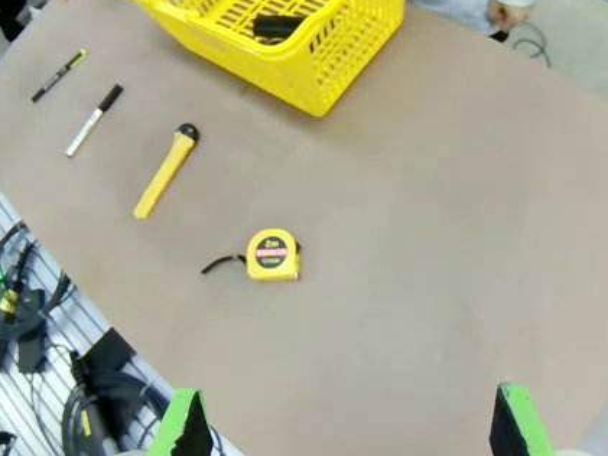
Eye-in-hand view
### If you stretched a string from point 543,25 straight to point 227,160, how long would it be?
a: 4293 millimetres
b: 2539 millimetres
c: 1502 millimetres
c: 1502 millimetres

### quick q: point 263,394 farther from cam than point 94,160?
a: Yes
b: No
b: No

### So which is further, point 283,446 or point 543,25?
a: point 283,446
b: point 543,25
b: point 543,25

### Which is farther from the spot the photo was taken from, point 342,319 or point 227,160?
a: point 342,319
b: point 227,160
b: point 227,160

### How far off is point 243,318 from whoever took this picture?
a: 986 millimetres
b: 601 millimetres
b: 601 millimetres

